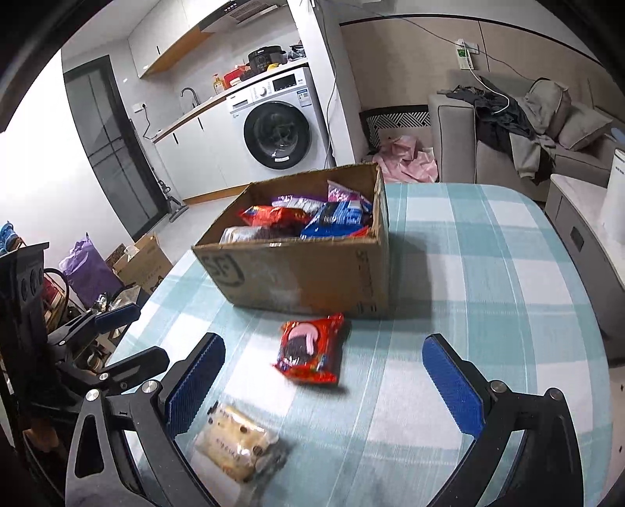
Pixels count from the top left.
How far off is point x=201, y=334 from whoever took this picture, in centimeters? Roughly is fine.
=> 30cm
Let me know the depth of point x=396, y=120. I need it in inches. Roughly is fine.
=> 65in
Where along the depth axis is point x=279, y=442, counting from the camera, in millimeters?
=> 177mm
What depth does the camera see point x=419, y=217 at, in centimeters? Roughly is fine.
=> 38cm
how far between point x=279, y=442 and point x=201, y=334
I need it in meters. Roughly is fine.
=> 0.20m
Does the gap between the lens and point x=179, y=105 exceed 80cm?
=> Yes
